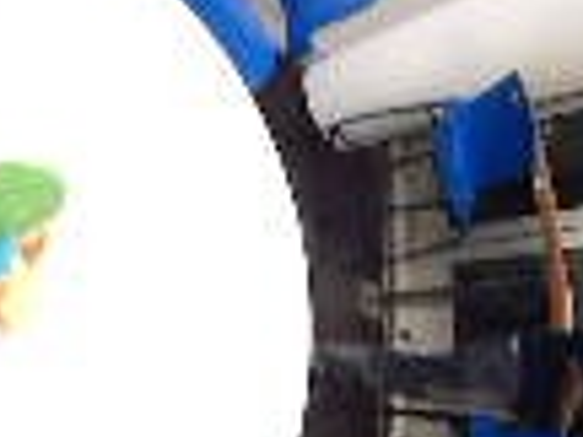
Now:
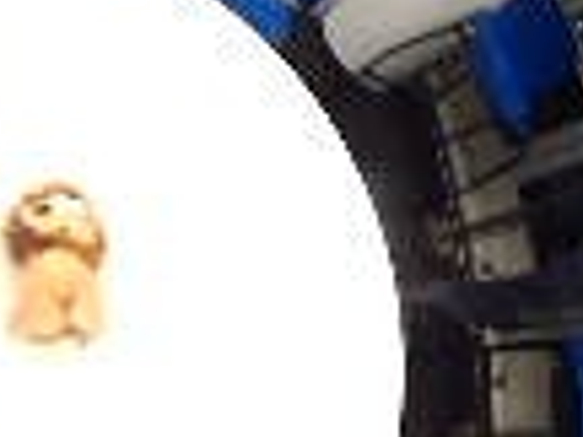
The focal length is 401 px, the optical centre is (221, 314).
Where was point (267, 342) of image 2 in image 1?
[178, 369]
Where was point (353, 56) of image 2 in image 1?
[325, 113]
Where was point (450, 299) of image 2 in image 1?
[364, 358]
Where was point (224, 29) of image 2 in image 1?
[208, 65]
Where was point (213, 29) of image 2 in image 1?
[198, 63]
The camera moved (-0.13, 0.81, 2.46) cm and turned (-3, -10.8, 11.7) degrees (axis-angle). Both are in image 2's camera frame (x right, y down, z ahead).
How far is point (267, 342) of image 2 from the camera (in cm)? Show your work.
Match in image 1: (178, 369)
Lens distortion: small
With the camera's turn undone = (178, 369) rotated by (3, 10.8, -11.7) degrees = (263, 348)
Shift in y = 348 − 342 = 6 px, too small to triangulate
Depth ≈ 46.3 cm
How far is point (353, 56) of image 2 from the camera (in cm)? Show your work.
Match in image 1: (325, 113)
Lens distortion: too large to triangulate
Depth ≈ 170.0 cm
